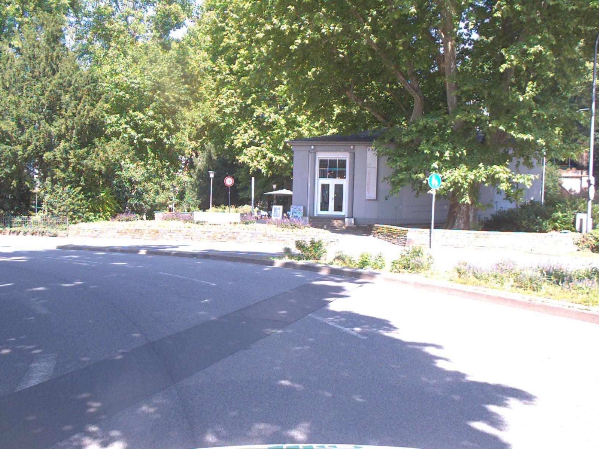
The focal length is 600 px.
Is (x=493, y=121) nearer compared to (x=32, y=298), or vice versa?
(x=32, y=298)

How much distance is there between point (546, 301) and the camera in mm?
10057

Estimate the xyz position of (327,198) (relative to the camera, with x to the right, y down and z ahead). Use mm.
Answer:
(2112, -1892, 45769)

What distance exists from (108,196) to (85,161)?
3.56 meters

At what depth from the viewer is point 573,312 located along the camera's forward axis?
31.5ft

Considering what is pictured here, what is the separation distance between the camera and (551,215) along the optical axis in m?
30.6

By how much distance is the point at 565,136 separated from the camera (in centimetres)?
2987

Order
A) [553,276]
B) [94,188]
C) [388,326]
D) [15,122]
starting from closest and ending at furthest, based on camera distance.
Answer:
[388,326], [553,276], [15,122], [94,188]

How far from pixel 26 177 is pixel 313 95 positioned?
1672 cm

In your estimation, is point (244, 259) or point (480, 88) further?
point (480, 88)

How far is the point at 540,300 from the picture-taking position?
33.2 ft

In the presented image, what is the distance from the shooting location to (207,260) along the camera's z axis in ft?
62.4

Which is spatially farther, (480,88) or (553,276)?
(480,88)

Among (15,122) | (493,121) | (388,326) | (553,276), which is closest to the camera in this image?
(388,326)

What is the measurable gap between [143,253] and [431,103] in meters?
19.9

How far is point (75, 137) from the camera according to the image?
30.2 metres

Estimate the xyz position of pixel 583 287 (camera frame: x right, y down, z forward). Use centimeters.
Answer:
(511, 109, 1106)

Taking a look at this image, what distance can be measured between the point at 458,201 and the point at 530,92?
613cm

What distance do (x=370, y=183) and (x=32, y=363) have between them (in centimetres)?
3208

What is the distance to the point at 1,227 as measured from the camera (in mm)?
31953

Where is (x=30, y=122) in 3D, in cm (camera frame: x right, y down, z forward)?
(-1421, -511, 3149)

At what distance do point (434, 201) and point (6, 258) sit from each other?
2514 centimetres

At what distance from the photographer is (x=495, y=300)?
36.3 ft
